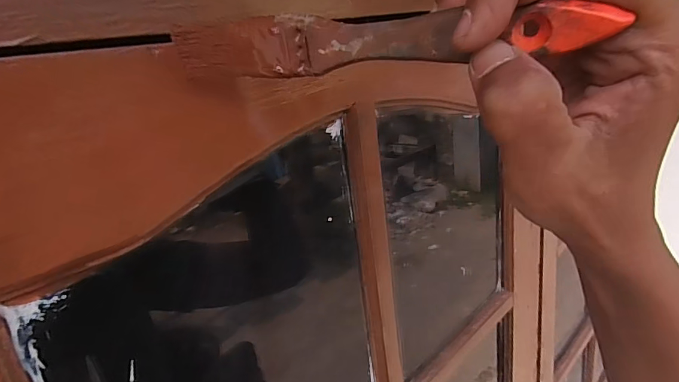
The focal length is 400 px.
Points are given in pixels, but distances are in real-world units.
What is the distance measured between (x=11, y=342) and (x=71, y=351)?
0.260 metres

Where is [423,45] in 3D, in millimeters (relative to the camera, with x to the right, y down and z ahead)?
(28, -50, 133)

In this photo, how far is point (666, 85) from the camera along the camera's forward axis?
0.111 m

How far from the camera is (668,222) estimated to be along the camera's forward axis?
183.8cm

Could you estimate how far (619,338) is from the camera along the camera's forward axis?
200 millimetres

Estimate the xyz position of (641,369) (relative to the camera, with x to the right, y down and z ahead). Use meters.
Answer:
(0.148, 0.087, 0.200)

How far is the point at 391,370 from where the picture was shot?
388 millimetres

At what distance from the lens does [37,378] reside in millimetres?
192

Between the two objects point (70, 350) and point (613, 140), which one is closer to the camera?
point (613, 140)

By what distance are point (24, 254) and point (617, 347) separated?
28.3cm

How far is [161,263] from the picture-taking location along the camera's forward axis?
1.562 feet

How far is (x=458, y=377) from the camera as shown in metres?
2.231

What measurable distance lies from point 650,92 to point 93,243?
224 mm

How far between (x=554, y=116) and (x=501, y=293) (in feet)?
1.647

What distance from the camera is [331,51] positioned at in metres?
0.150

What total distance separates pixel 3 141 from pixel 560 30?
20.5 centimetres

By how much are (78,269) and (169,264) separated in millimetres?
308

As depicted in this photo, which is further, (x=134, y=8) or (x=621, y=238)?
(x=134, y=8)

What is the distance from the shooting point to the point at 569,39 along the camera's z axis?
0.374 ft

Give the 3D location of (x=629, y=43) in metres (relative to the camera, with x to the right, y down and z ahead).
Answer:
(0.082, -0.042, 0.111)

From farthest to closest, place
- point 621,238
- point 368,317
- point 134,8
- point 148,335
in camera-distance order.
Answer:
point 148,335 → point 368,317 → point 134,8 → point 621,238

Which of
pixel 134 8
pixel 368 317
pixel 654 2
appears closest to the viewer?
pixel 654 2

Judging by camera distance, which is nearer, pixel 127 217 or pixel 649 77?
pixel 649 77
